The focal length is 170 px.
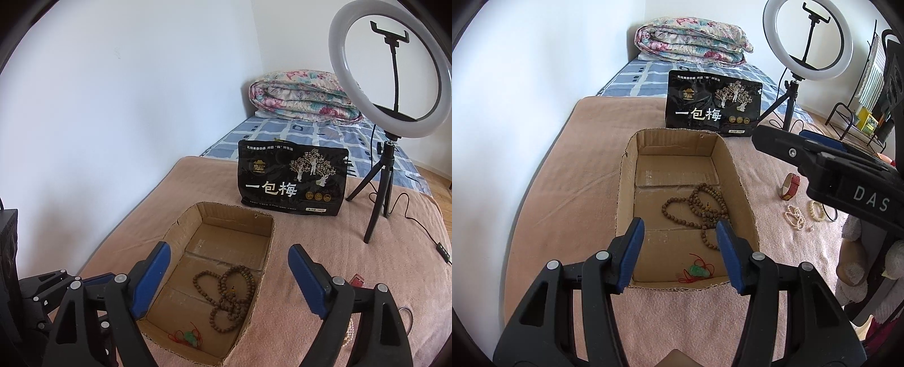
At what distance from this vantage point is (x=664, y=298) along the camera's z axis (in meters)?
0.198

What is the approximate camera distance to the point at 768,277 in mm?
58

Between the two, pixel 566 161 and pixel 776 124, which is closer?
pixel 566 161

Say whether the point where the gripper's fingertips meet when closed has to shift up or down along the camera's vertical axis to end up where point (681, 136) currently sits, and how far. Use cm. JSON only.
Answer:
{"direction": "up", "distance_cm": 11.5}

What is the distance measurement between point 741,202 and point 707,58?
1.045 m

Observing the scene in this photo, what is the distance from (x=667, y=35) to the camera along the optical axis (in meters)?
0.774

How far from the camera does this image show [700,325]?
6.91 inches

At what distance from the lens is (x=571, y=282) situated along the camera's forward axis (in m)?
0.059

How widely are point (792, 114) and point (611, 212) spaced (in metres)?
0.477

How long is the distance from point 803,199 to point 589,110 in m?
0.621

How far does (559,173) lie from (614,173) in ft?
0.417

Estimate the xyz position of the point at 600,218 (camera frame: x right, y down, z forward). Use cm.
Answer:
(-12.9, 6.6, 26.1)

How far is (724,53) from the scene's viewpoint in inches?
34.72

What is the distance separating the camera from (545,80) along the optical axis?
0.272m

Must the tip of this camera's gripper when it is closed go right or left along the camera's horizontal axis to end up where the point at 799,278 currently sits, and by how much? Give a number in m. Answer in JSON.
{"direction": "right", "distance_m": 0.054}

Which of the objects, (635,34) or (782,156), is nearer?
(782,156)

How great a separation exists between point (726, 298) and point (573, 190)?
317 millimetres

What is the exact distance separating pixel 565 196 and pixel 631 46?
1.091 meters

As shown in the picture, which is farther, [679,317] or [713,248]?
[713,248]

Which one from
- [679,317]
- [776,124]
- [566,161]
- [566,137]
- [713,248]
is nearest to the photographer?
[679,317]

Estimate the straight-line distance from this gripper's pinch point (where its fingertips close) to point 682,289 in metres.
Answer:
0.087

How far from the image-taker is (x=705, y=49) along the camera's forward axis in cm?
86.7

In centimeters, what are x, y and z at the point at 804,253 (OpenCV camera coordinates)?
(24.1, 14.4, 24.6)

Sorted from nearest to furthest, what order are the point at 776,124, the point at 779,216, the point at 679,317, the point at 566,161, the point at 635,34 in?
the point at 679,317, the point at 779,216, the point at 566,161, the point at 776,124, the point at 635,34

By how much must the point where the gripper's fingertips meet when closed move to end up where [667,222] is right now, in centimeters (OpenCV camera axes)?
(-1.8, 3.5, 13.7)

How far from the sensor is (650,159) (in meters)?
0.344

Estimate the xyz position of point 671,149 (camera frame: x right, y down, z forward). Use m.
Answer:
(-0.015, -0.058, 0.349)
